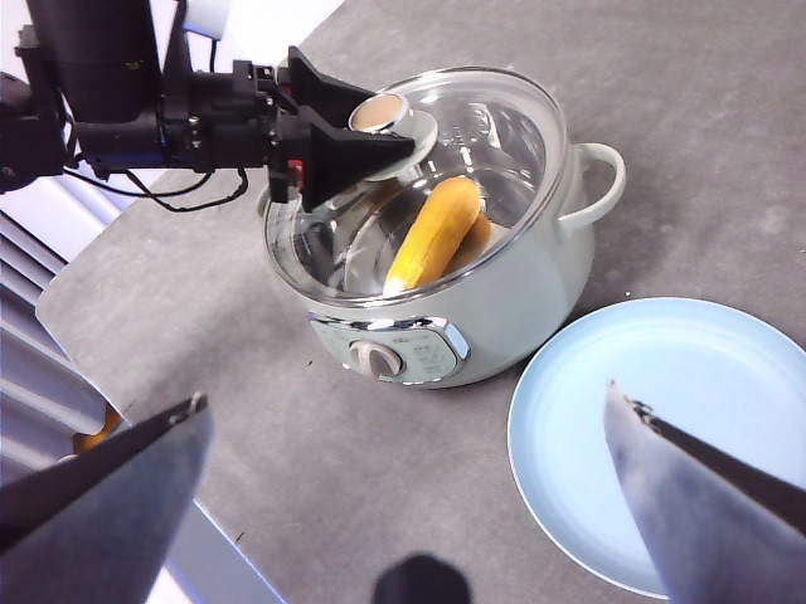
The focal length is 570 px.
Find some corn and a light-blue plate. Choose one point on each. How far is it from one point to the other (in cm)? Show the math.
Corn: at (451, 208), depth: about 45.6 cm
Light-blue plate: at (723, 376), depth: about 38.6 cm
Difference across the image: about 21.9 cm
Depth difference = 45.6 - 38.6 = 7.0 cm
Distance = sqrt(difference across the image^2 + depth difference^2) = sqrt(21.9^2 + 7.0^2) = 23.0 cm
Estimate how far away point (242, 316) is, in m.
0.610
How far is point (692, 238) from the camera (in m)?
0.464
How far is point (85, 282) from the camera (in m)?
0.761
